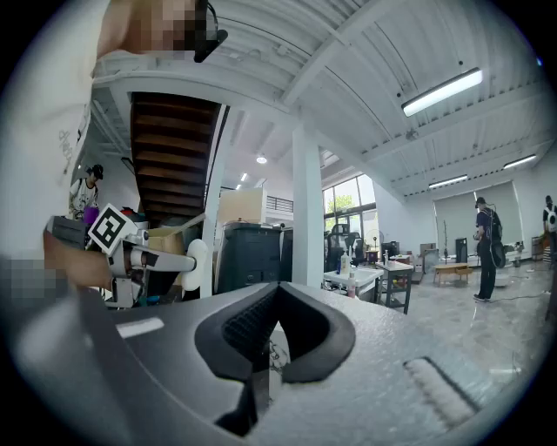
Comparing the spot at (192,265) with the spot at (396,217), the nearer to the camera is the spot at (192,265).
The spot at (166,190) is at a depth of 1.9m.
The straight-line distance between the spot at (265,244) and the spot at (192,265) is 1.0m.
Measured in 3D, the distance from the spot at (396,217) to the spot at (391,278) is 3.9m.
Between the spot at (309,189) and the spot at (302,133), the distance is 0.7m.
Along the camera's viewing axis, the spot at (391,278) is 1.5m out.
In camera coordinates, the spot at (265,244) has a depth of 1.2m.
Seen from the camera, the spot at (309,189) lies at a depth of 1.2m.
